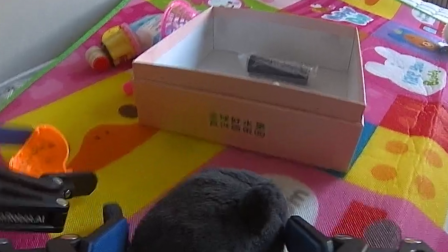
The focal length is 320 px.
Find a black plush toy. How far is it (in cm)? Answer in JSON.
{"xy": [209, 245], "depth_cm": 10.9}
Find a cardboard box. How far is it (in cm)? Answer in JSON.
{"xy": [192, 82], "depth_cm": 24.6}
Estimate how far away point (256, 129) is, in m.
0.25
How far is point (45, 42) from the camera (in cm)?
52.8
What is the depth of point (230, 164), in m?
0.26
